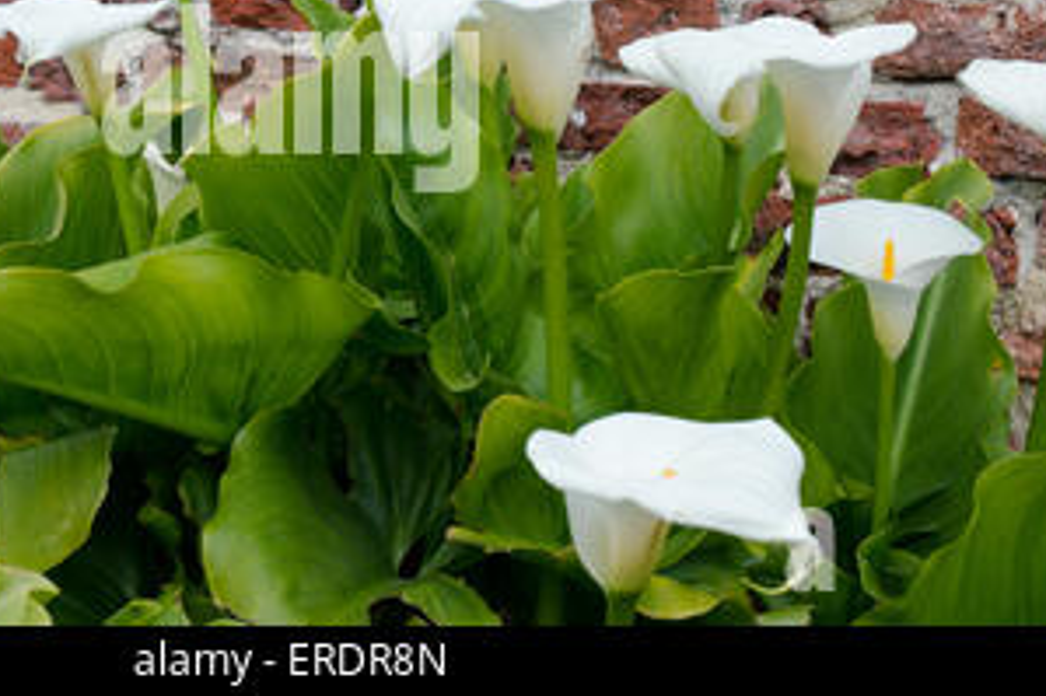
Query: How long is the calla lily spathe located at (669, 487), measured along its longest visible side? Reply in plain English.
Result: Around 14 centimetres, longest side.
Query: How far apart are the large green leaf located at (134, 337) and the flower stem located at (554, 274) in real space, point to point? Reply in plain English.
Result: ~28 centimetres
